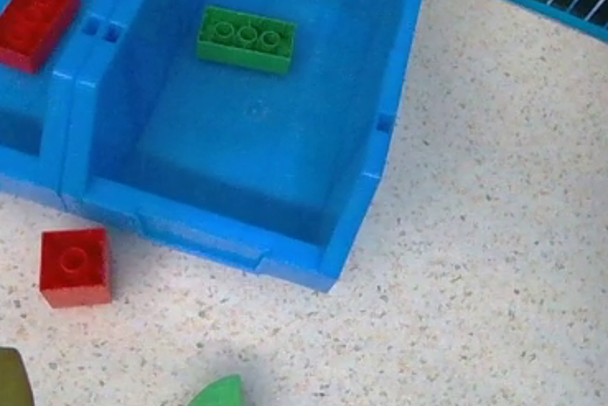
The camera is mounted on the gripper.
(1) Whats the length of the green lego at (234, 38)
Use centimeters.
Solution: My estimate is 6.5 cm.
